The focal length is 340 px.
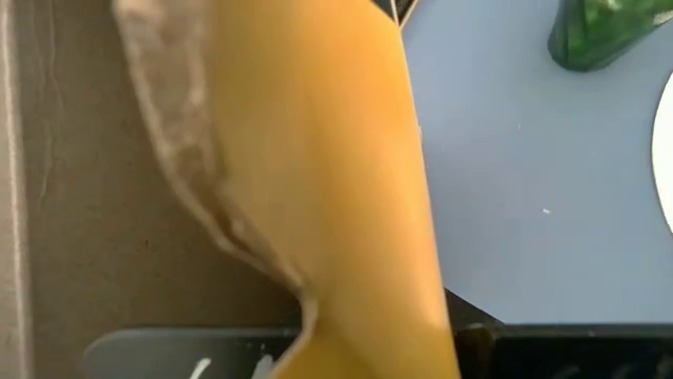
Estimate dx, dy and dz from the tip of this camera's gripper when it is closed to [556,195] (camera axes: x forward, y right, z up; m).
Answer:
(0.219, 0.201, 0.016)

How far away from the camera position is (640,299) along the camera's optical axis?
296 mm

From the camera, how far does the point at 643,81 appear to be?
31.8 centimetres

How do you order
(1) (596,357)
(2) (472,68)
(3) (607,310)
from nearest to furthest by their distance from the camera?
(1) (596,357), (3) (607,310), (2) (472,68)

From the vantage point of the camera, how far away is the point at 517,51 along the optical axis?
0.358 metres

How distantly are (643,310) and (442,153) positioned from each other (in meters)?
0.225

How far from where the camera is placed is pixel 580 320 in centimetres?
30.9

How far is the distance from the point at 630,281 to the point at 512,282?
0.313 ft

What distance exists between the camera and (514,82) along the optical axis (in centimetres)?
35.5

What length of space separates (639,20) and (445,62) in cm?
16.7

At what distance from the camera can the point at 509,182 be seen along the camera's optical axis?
0.344m

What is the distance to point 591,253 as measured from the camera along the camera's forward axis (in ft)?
1.027

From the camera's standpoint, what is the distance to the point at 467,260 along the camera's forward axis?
34.8 cm

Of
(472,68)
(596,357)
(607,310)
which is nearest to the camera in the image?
(596,357)

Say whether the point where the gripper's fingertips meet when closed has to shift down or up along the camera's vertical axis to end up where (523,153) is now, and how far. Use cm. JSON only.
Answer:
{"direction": "up", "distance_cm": 5.9}

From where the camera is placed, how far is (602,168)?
0.319m

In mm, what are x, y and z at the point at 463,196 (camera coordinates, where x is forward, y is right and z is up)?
(358, 130, -4)

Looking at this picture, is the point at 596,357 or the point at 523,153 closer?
the point at 596,357

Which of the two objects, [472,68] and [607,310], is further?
[472,68]

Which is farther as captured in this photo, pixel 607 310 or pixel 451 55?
pixel 451 55

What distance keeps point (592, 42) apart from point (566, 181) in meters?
0.127

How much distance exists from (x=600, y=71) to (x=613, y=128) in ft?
0.195

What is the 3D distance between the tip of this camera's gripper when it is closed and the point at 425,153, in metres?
0.287

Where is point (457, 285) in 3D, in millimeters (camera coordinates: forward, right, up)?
(348, 121, -96)

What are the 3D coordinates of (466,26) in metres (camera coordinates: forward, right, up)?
(0.379, 0.142, 0.185)

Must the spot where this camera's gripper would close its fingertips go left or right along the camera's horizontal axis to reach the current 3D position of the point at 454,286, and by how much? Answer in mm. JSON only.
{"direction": "right", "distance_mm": 108}

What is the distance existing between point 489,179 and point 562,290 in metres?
0.123
